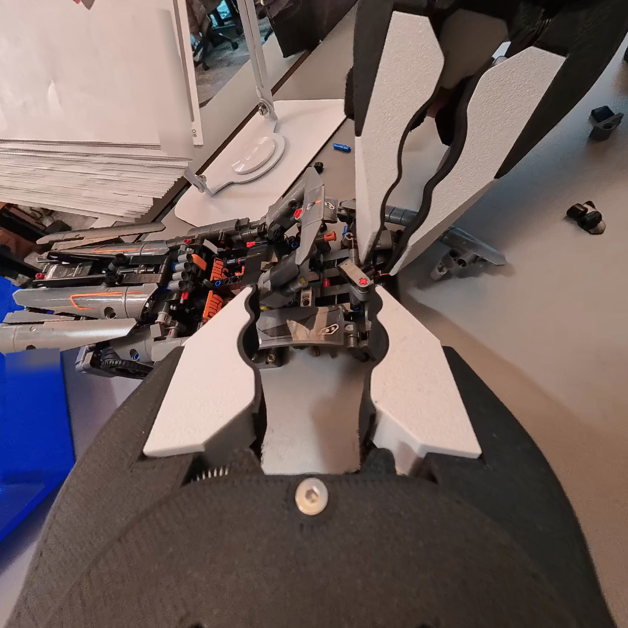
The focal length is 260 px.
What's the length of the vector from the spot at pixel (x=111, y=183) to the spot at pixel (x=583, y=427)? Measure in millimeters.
293 mm

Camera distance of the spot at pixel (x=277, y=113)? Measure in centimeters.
36.8 cm

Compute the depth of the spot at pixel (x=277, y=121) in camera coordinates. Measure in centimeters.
35.2 cm

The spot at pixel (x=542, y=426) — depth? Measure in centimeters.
13.0 cm

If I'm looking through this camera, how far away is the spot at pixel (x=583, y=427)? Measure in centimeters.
12.4 cm

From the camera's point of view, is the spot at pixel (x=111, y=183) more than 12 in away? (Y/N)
N

